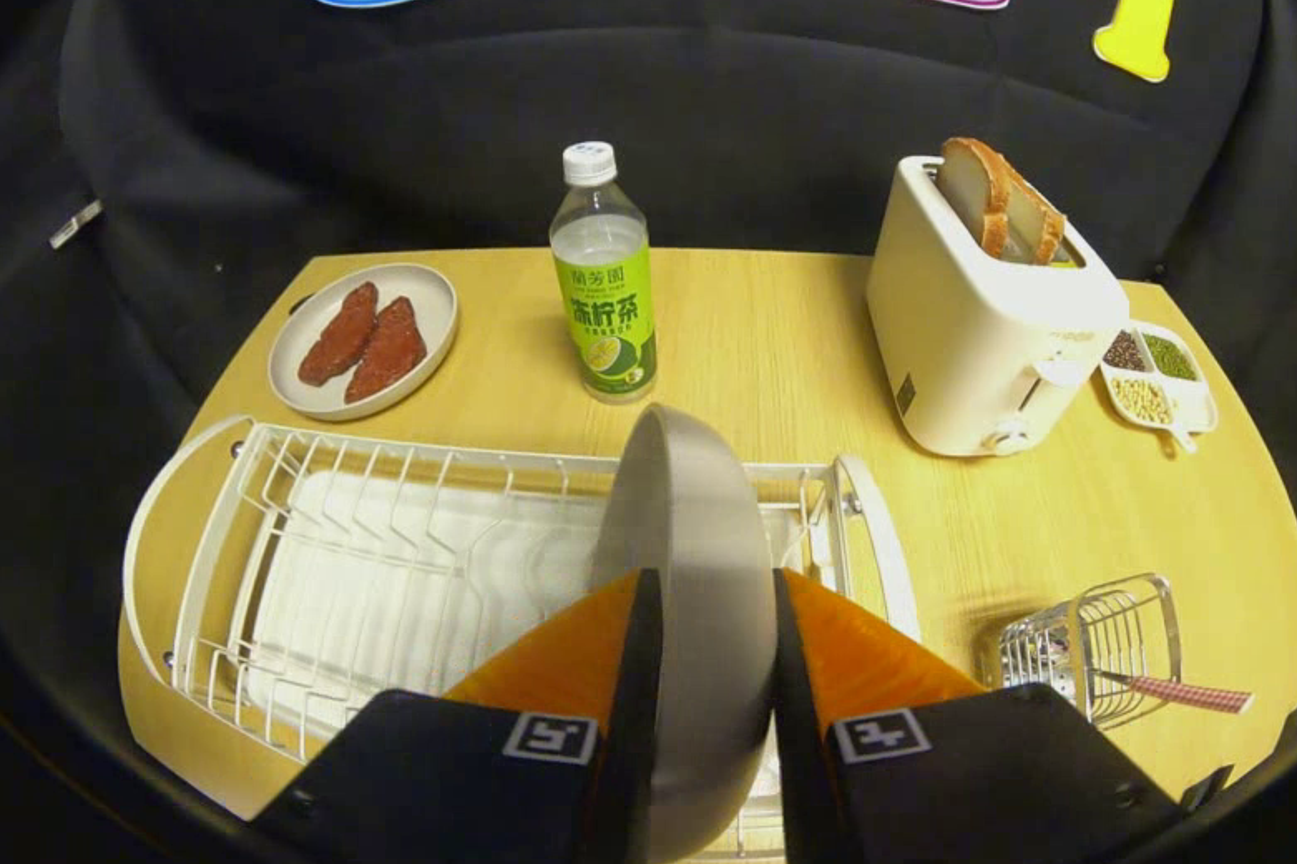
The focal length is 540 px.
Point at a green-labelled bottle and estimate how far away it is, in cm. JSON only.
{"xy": [602, 276], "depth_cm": 30.5}
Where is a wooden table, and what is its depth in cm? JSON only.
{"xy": [789, 341], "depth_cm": 44.4}
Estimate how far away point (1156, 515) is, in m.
0.301
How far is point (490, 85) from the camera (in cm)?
42.5
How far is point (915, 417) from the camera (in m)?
0.359
